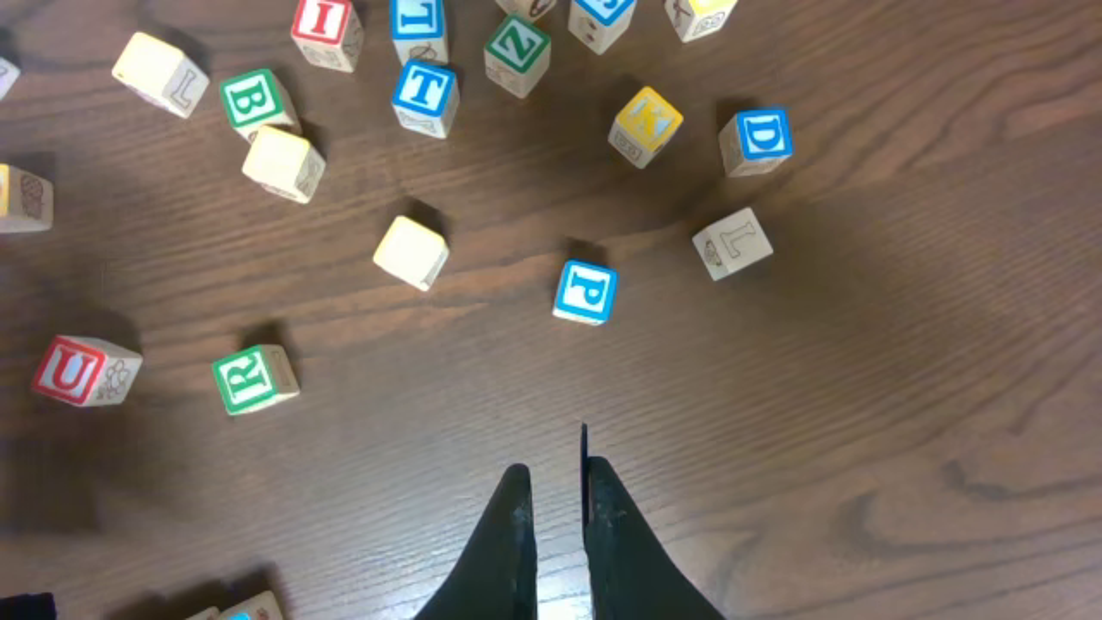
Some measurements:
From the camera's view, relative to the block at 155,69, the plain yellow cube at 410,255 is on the right.
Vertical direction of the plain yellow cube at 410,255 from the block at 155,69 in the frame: down
